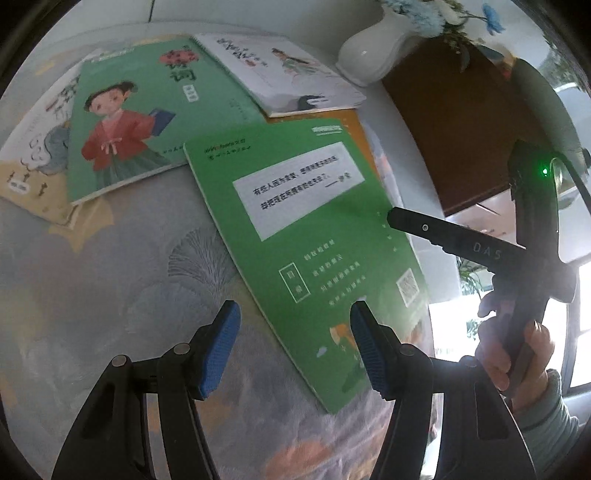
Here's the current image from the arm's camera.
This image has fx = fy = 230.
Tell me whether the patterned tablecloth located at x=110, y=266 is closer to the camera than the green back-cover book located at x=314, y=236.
yes

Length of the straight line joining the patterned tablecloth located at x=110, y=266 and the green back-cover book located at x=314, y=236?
Just about 16 cm.

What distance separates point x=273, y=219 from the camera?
Approximately 17 cm.

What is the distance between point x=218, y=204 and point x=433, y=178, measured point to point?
~38 cm

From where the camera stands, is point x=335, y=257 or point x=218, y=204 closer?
Point x=218, y=204 sits closer.

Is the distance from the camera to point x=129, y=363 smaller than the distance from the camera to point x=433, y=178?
yes

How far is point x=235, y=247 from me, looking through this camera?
That's 16 cm.

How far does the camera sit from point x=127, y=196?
Estimated at 13 cm.

